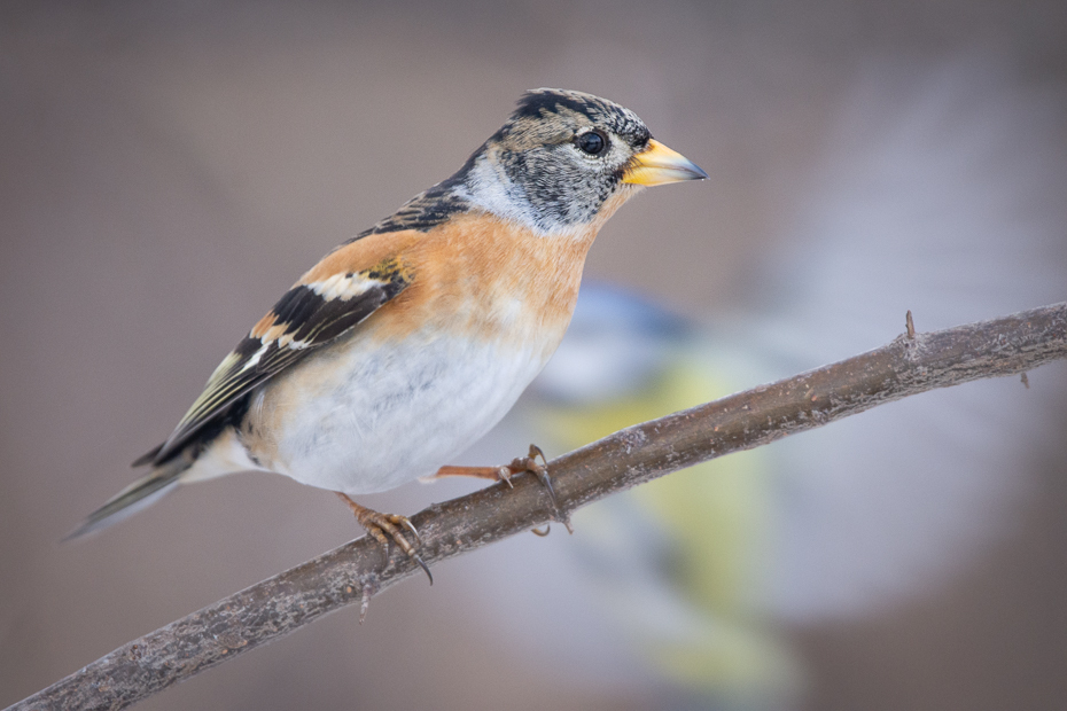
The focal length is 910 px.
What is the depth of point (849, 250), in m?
0.239
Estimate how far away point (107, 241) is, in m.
0.230
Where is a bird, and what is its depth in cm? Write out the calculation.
Location: (417, 322)
Edge pixels: (72, 533), (646, 130)
Apparent span = sqrt((646 - 72)^2 + (533 - 130)^2) = 701 px
Actual span: about 13.3 cm
Distance from the camera = focal length * actual span / apparent span = 910 * 13.3 / 701 = 17.3 cm
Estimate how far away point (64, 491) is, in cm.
22.6
